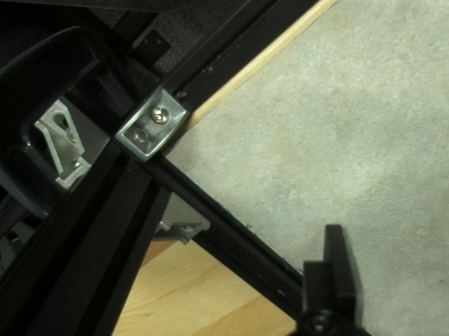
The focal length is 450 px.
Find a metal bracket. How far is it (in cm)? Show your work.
Pixel: (158, 117)
Endpoints: (130, 149), (175, 99)
Size in pixels = √((175 − 130)² + (149 − 99)²) = 67 px
True size ≈ 3.4 cm
Distance = focal length × true size / size in pixels = 450 × 3.4 / 67 = 22.8 cm
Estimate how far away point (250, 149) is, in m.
0.246
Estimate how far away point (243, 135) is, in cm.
24.1
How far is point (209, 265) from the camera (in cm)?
30.3
